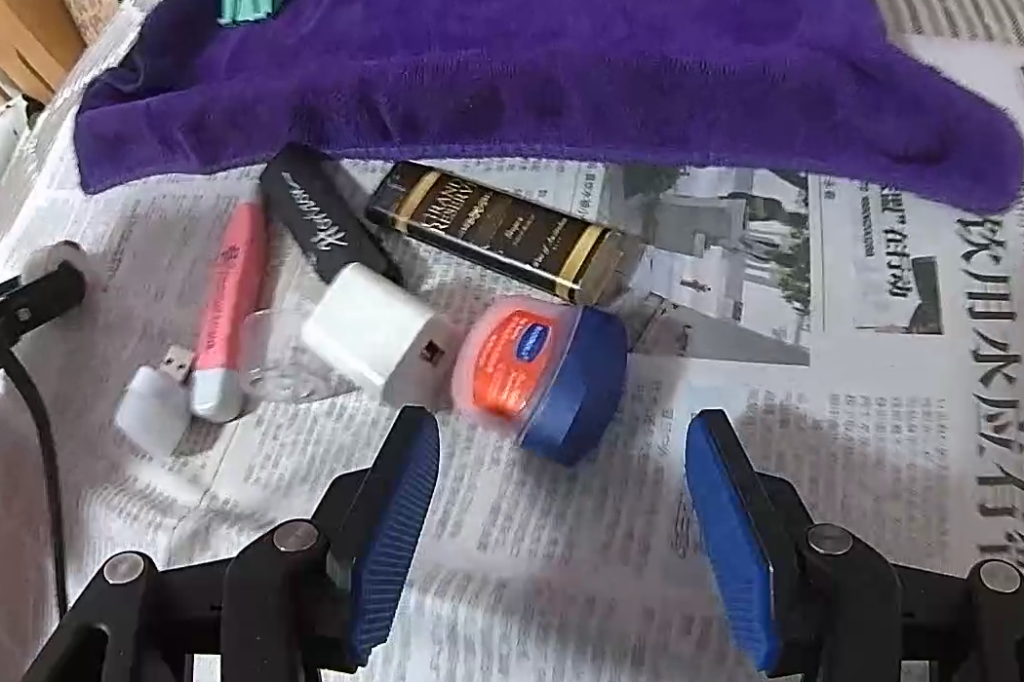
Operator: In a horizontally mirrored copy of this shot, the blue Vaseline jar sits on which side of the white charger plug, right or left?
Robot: left
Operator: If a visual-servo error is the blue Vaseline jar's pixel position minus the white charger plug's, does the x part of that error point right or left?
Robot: right
